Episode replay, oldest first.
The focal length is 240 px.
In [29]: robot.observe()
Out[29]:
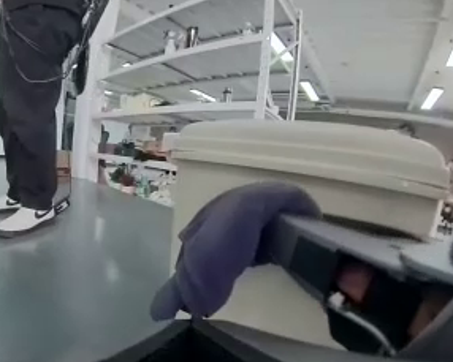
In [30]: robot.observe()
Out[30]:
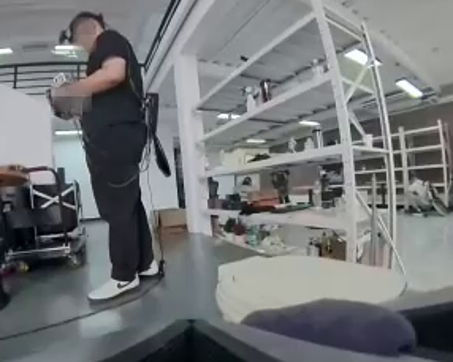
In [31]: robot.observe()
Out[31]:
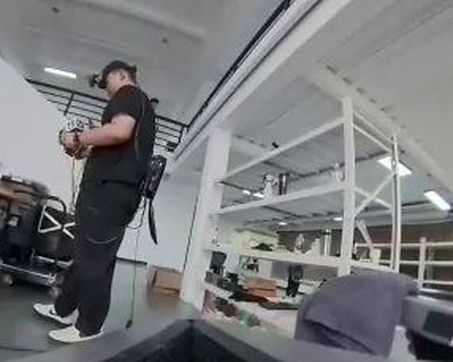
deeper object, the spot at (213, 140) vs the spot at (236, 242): the spot at (213, 140)
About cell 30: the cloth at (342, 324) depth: 0.10 m
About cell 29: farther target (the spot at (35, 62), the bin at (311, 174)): the spot at (35, 62)
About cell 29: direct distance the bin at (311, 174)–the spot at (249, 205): 0.06 m
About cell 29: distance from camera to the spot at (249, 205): 0.14 m
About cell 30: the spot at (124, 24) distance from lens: 5.95 m
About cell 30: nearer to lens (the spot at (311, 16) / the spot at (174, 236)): the spot at (311, 16)
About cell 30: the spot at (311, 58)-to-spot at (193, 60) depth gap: 1.11 m
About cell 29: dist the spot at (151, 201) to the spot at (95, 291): 1.28 m
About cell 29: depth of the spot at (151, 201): 1.79 m
